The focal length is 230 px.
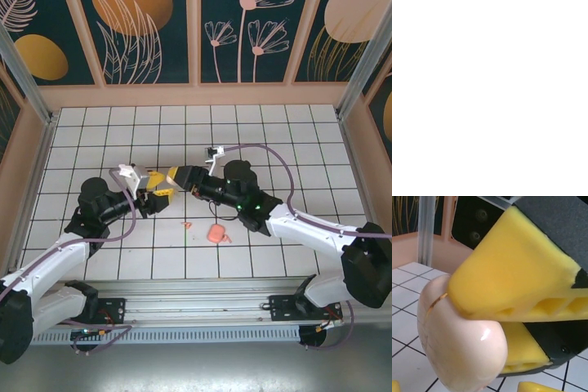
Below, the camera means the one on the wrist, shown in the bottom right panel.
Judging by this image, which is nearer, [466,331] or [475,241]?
[466,331]

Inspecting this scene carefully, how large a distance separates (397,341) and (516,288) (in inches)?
17.30

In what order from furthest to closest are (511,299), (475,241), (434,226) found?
1. (434,226)
2. (475,241)
3. (511,299)

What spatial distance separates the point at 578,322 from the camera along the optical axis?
0.142 m

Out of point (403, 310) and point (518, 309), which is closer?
point (518, 309)

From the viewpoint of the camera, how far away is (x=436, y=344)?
3.42 inches

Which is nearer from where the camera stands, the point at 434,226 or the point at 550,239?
the point at 550,239

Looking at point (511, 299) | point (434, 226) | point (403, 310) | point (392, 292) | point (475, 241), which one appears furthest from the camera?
point (434, 226)

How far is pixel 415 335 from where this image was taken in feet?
1.586

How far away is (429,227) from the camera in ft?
2.796

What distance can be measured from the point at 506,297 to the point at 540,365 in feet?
0.278

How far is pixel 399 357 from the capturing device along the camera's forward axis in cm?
41.5

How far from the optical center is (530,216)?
8.0 cm

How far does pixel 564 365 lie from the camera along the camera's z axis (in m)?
0.500

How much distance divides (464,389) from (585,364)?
49.1cm

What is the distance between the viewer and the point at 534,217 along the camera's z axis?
81mm

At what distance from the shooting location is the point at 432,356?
9.5 cm

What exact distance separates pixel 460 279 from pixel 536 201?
0.039 m

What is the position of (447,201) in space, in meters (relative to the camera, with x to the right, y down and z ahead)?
(-0.149, -0.321, 0.806)

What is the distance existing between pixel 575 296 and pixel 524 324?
75mm

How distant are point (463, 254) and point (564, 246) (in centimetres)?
79.8

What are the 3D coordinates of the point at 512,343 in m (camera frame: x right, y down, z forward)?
(0.013, 0.030, 0.139)

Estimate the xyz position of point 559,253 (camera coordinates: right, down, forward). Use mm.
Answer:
(20, -12, 74)
